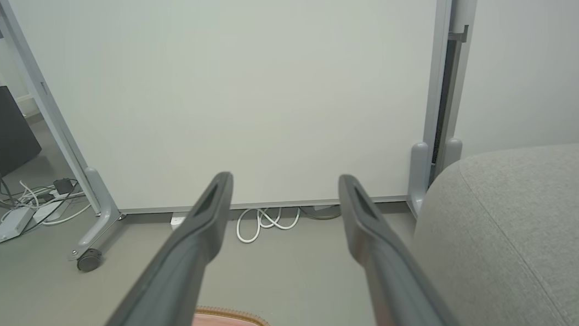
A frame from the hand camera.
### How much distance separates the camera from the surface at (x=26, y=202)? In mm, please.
1104 millimetres, roughly.

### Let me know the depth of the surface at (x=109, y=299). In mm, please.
Approximately 658 millimetres.

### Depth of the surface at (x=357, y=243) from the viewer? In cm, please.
The depth is 8.0 centimetres.

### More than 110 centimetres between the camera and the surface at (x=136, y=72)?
Nope

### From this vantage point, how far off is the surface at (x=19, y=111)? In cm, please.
Depth: 152.2 centimetres.

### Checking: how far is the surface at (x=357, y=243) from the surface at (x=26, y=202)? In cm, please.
Just about 155.2 centimetres.

